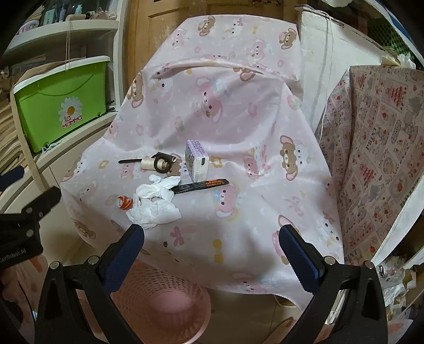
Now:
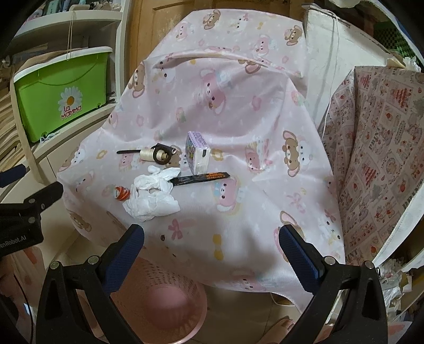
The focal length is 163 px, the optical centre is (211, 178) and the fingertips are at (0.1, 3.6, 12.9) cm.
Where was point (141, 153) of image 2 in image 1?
[142, 162]
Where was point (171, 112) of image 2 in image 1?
[170, 121]
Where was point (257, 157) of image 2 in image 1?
[255, 163]
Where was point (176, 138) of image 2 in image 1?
[176, 146]
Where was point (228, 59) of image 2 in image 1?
[223, 67]
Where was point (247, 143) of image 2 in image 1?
[245, 149]
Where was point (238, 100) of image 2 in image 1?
[235, 108]
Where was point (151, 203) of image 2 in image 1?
[153, 211]
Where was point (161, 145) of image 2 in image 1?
[162, 154]
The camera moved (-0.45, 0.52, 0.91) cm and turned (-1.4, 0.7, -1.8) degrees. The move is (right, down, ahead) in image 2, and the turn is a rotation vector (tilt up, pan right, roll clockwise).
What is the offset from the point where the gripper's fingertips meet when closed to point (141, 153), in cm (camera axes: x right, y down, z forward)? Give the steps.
Match in image 1: (142, 162)
Lens distortion: small
Without the rotation = (142, 162) rotated by (1.4, -0.7, 1.8) degrees = (140, 156)
Disparity in y = 156 - 153 = 3 px, too small to triangulate
Depth ≈ 29.4 cm
Right of the camera ≈ -13.6 cm
Down from the camera ≈ -4.9 cm
Offset = (right, down, depth) - fingertips = (-13.6, -4.9, 29.4) - (0.1, 3.6, 12.9) = (-13.7, -8.5, 16.5) cm
Between the fingers? no
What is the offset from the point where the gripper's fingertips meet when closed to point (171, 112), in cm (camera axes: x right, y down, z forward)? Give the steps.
Match in image 1: (170, 121)
Lens distortion: small
Without the rotation = (170, 121) rotated by (1.4, -0.7, 1.8) degrees = (169, 115)
Disparity in y = 115 - 112 = 3 px, too small to triangulate
Depth ≈ 31.1 cm
Right of the camera ≈ -8.4 cm
Down from the camera ≈ -13.8 cm
Offset = (right, down, depth) - fingertips = (-8.4, -13.8, 31.1) - (0.1, 3.6, 12.9) = (-8.5, -17.4, 18.2) cm
Between the fingers? no
